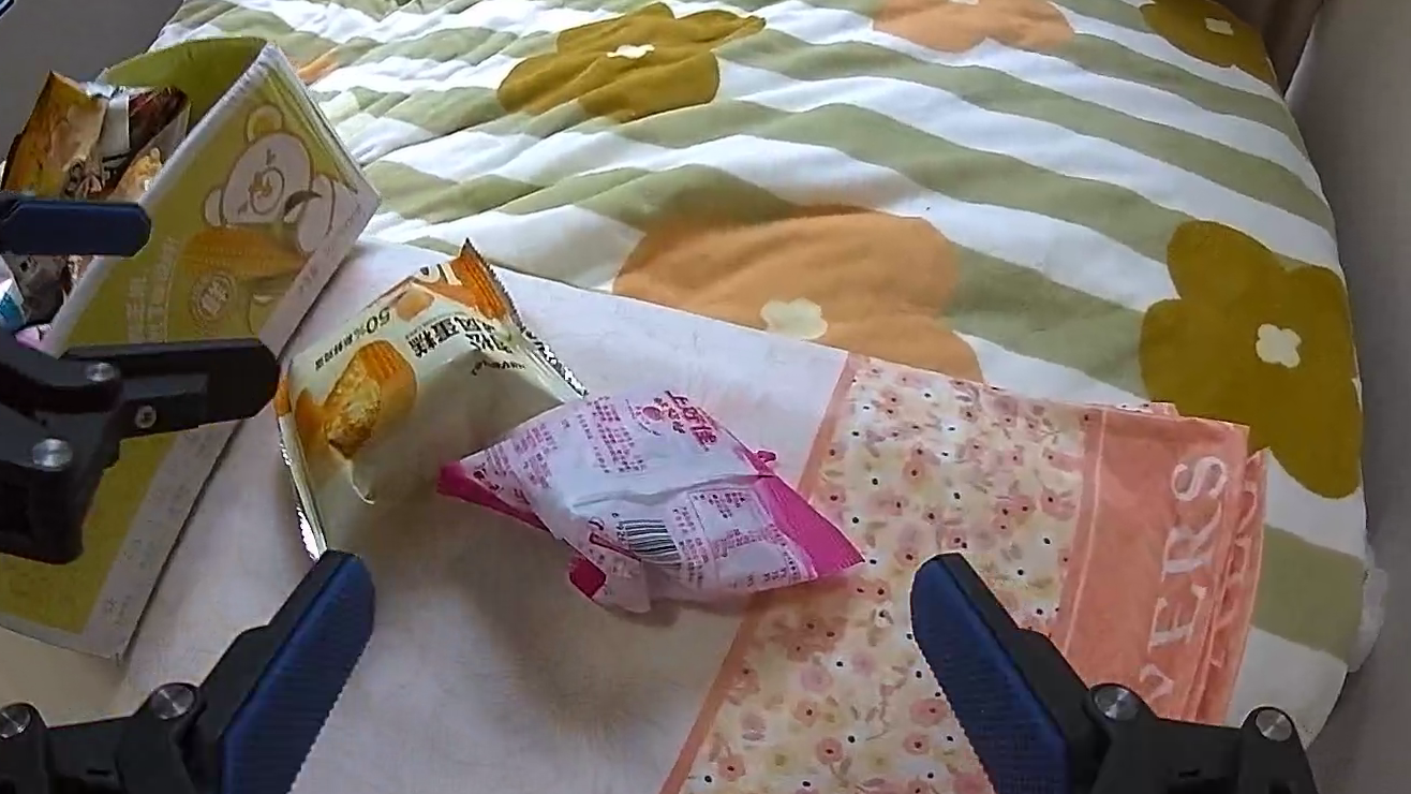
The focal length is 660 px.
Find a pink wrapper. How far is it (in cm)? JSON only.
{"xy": [663, 508], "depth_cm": 19.4}
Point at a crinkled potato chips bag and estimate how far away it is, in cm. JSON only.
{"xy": [435, 367], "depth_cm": 21.9}
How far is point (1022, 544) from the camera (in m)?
0.199
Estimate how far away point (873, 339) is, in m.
0.448
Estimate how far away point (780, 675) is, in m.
0.197
